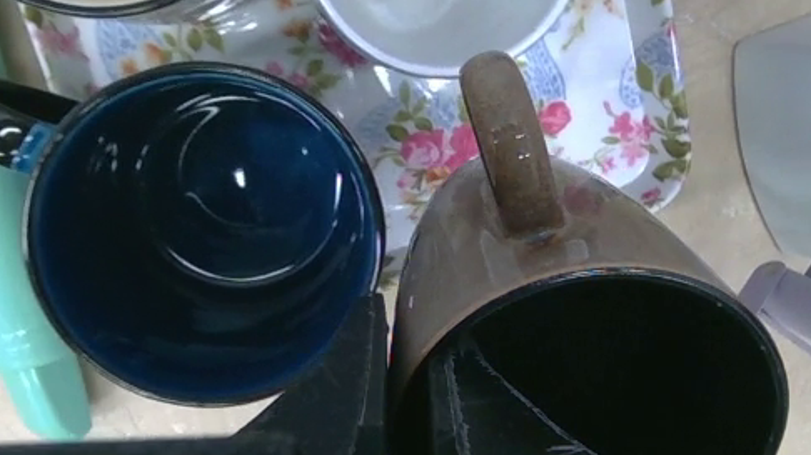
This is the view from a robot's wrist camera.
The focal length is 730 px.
Is the floral tray at (603, 65) down or up from the mug at (204, 215) as it appears in the image? -> Up.
Keeping the mug at (204, 215) where it is, which way must the floral tray at (603, 65) be moved to reach it, right or left? -> Left.
Is the mug at (204, 215) more than 6 centimeters wide? Answer yes or no. -> Yes.
